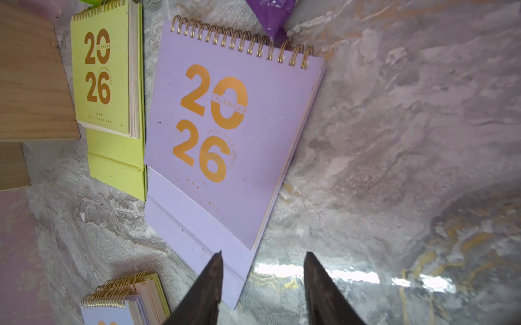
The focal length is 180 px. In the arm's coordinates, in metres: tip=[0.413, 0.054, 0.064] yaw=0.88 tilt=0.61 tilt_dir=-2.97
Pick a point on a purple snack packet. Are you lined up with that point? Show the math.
Purple snack packet: at (272, 11)
Going straight down, the gripper lands at: (293, 225)
Gap right in the image ≈ -0.006 m
Gap up in the image ≈ 0.131 m
Image right, in the arm's axes = (cos(yaw), sin(yaw)) = (cos(0.88), sin(0.88)) = (0.637, 0.771)
Image up, in the arm's axes = (-sin(yaw), cos(yaw)) = (-0.771, 0.637)
Move = gap right × image right + gap up × image up = -0.006 × (0.637, 0.771) + 0.131 × (-0.771, 0.637) = (-0.105, 0.079) m
New position = tip + move = (0.413, 0.054) + (-0.105, 0.079) = (0.308, 0.133) m
Distance to move = √((-0.105)² + 0.079²) = 0.131 m
Lined up (within 0.02 m)? 0.131 ≥ 0.02, so no
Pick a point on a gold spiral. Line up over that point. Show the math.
Gold spiral: at (245, 36)
Going straight down, the gripper lands at: (293, 225)
Gap right in the image ≈ -0.032 m
Gap up in the image ≈ 0.129 m
Image right, in the arm's axes = (cos(yaw), sin(yaw)) = (cos(0.88), sin(0.88)) = (0.637, 0.771)
Image up, in the arm's axes = (-sin(yaw), cos(yaw)) = (-0.771, 0.637)
Move = gap right × image right + gap up × image up = -0.032 × (0.637, 0.771) + 0.129 × (-0.771, 0.637) = (-0.120, 0.058) m
New position = tip + move = (0.413, 0.054) + (-0.120, 0.058) = (0.293, 0.112) m
Distance to move = √((-0.120)² + 0.058²) = 0.133 m
Lined up before the move (within 0.02 m)? 0.133 ≥ 0.02, so no
